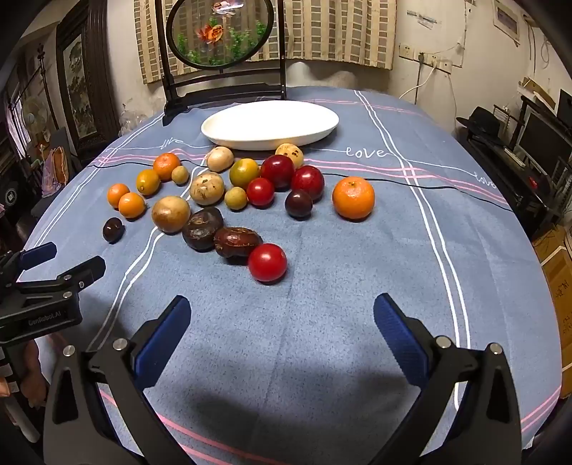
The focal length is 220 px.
The estimated distance from the dark cherry at pixel column 114, row 230 to the red round fruit at pixel column 267, row 260 is 7.9 inches.
The true width of the red round fruit at pixel column 267, row 260 is 1.2 inches.
In camera coordinates, the red round fruit at pixel column 267, row 260 has a depth of 6.6 inches.
Of the white plate and the dark cherry at pixel column 114, row 230, the one in front from the camera's view is the dark cherry.
